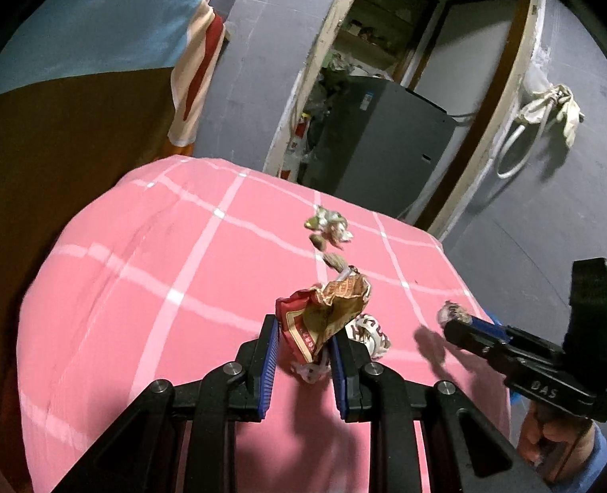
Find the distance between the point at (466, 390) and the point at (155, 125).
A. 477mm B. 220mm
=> A. 477mm
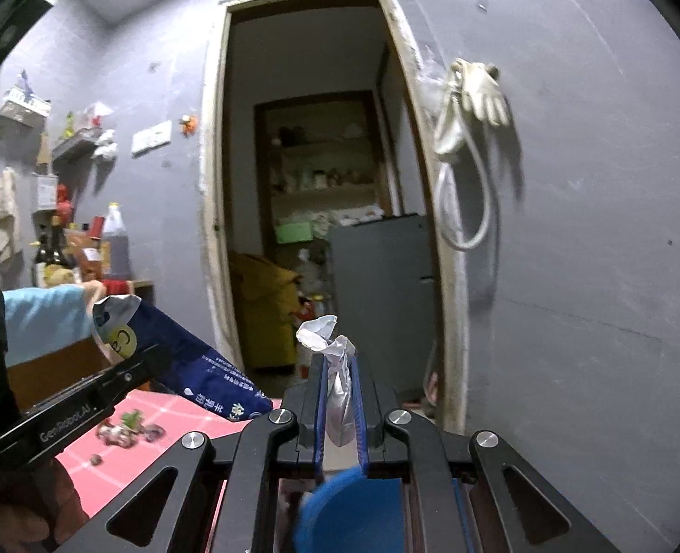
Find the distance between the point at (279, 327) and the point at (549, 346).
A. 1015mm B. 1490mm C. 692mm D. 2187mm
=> B. 1490mm
